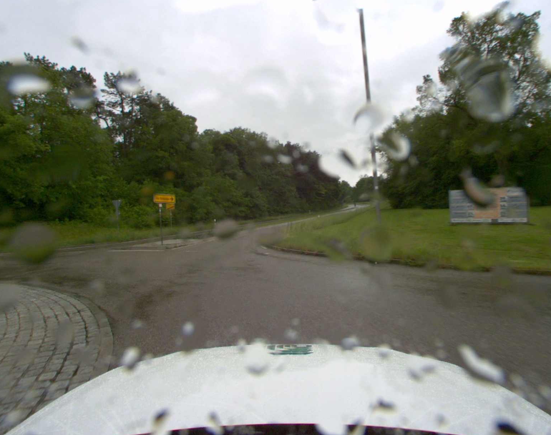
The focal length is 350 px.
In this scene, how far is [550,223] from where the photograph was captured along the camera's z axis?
1645 centimetres

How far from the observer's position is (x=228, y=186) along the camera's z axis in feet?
170

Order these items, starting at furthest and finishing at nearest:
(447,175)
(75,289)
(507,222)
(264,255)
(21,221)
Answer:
(447,175), (21,221), (507,222), (264,255), (75,289)

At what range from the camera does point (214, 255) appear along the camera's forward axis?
14.3m

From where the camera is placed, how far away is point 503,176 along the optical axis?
3654 centimetres

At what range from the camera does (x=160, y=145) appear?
47289 mm

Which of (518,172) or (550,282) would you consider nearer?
(550,282)

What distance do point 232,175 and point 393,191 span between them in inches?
1189

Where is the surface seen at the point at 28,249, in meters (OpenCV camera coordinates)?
(-13.86, 1.76, 19.68)

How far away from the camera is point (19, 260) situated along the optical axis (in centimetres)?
1550

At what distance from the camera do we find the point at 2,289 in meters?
8.48

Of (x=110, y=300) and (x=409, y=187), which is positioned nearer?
(x=110, y=300)

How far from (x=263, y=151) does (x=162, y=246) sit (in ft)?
196

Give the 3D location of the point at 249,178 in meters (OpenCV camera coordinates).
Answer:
(-5.08, -7.52, 67.93)

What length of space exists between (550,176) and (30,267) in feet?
153

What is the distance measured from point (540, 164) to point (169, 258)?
136 feet

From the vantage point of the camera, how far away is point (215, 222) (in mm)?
42362

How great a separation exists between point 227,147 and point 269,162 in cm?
1275

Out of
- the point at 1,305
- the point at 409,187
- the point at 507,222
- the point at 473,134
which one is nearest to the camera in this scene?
the point at 1,305

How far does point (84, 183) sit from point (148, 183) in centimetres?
1139

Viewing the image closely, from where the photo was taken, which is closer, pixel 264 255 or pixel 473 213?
pixel 264 255

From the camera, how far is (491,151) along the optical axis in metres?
34.6

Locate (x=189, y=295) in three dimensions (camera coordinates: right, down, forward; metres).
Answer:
(-1.73, 1.55, 7.03)
